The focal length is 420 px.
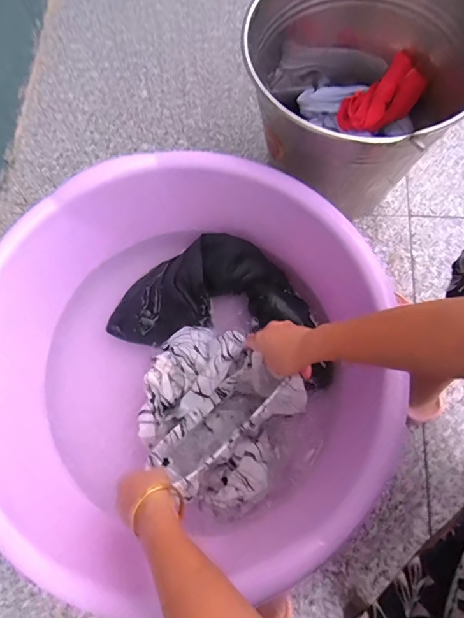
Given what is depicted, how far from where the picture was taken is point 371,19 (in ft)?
2.18

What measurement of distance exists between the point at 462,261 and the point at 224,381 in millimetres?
350

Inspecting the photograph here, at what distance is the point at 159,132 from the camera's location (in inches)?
33.89

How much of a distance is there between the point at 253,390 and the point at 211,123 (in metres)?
0.56

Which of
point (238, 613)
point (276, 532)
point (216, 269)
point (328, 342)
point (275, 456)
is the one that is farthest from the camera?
point (216, 269)

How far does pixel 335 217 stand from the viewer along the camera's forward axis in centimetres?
56.9

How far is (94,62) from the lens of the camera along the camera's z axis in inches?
35.53

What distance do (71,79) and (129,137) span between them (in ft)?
0.64

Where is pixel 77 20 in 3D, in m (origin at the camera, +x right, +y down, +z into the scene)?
(-0.345, -0.645, 0.935)

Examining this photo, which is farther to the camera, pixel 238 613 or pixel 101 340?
pixel 101 340

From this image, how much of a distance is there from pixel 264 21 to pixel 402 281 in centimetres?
47.0

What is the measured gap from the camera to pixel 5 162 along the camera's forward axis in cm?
84.3

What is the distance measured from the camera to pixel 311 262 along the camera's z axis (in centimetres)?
63.8

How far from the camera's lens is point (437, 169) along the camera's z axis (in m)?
0.81

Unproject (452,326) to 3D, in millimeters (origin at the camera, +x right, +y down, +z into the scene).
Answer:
(184, 15, 350)

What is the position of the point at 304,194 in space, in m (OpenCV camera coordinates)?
(0.100, -0.156, 0.573)

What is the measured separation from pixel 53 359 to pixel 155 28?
742mm

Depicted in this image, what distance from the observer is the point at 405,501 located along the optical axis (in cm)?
64.5

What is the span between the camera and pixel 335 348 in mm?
440

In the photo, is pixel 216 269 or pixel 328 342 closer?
pixel 328 342

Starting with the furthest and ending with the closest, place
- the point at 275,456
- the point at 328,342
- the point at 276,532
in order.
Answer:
the point at 275,456
the point at 276,532
the point at 328,342

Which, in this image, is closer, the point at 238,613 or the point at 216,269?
the point at 238,613

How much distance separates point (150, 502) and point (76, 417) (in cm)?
29.1
